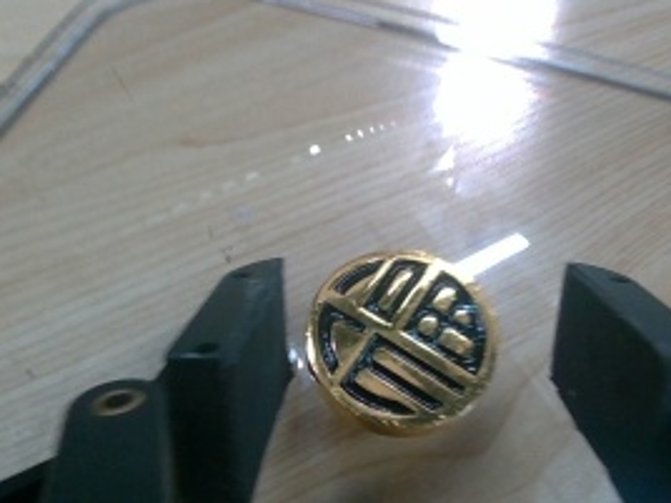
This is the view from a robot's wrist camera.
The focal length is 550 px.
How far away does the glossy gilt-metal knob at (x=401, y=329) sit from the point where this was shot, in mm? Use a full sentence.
The photo places the glossy gilt-metal knob at (x=401, y=329) at a depth of 93 mm.

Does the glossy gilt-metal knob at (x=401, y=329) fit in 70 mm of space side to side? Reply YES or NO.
YES

